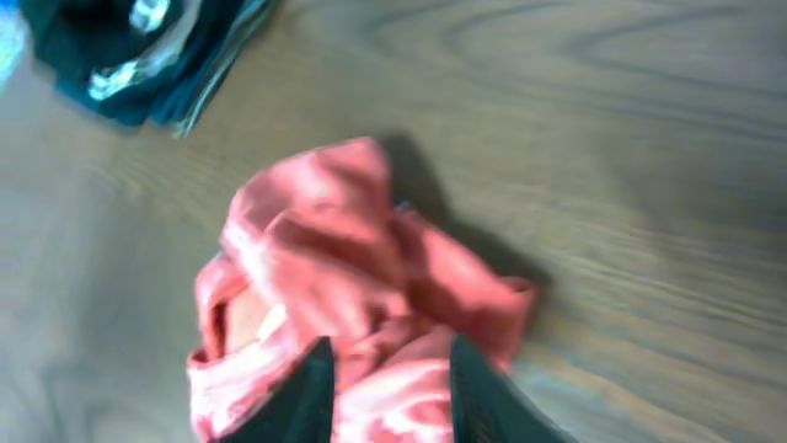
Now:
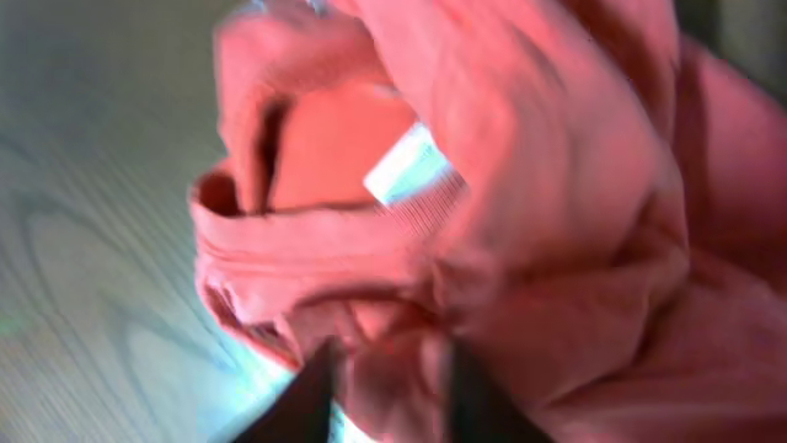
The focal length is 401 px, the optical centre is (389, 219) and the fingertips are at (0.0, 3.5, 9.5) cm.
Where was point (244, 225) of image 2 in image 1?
[212, 367]
